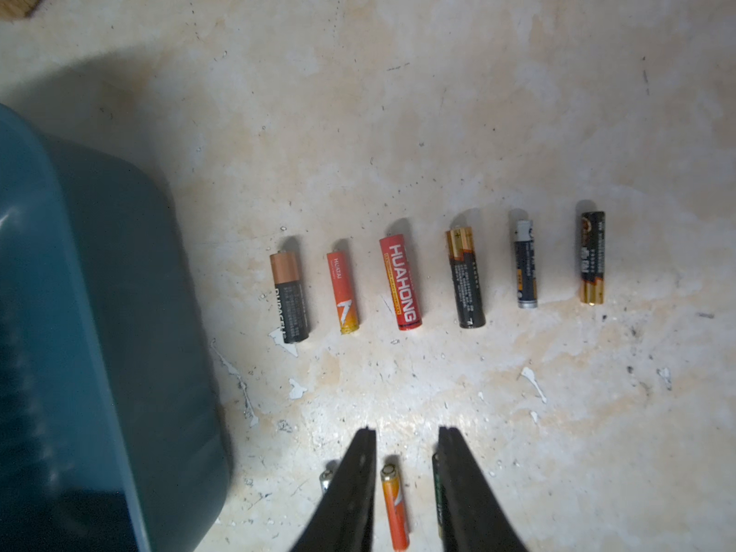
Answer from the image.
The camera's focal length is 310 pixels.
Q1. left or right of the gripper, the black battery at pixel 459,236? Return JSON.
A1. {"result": "right"}

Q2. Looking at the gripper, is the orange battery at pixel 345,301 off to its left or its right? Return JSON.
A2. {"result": "left"}

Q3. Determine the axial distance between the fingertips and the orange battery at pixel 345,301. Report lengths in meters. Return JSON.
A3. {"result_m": 0.084}

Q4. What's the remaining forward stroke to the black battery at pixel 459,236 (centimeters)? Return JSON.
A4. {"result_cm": 8.7}

